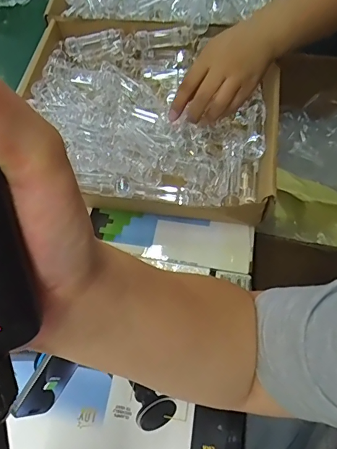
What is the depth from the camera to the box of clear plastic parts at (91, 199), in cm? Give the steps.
Edge pixels: (17, 92), (280, 92)
True size across the view ≈ 31.8 cm
Size in the image = 280 − 17 = 263 px
Focal length ≈ 420 px
Depth = focal length × true size ÷ size in the image = 420 × 31.8 ÷ 263 = 50.8 cm
